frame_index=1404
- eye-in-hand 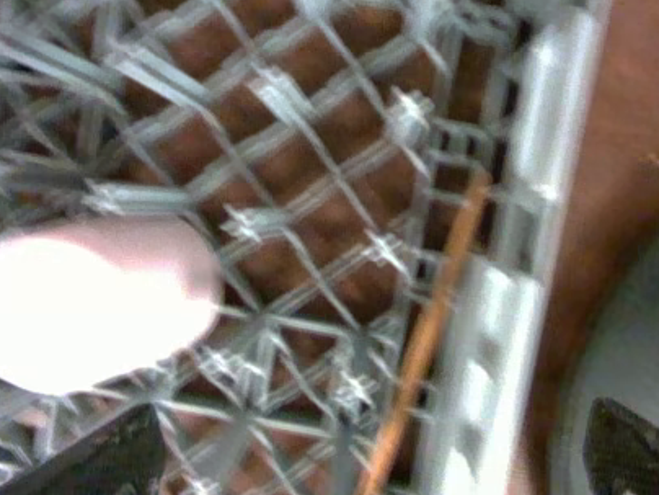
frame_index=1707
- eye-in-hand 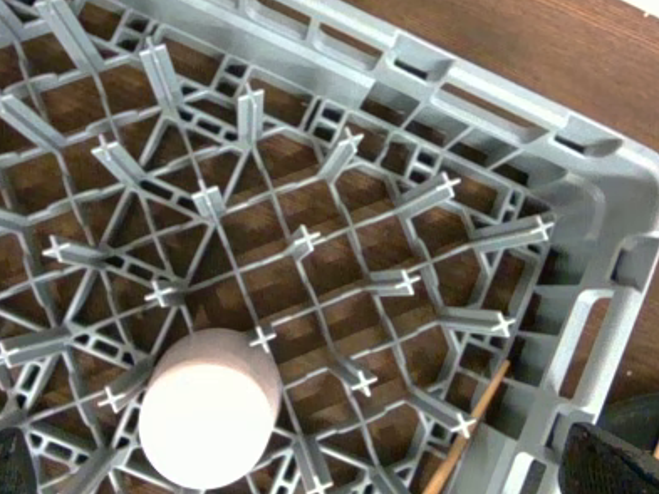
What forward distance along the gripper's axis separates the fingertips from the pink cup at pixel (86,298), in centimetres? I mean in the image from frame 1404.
8
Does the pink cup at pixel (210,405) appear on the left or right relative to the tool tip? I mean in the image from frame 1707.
left
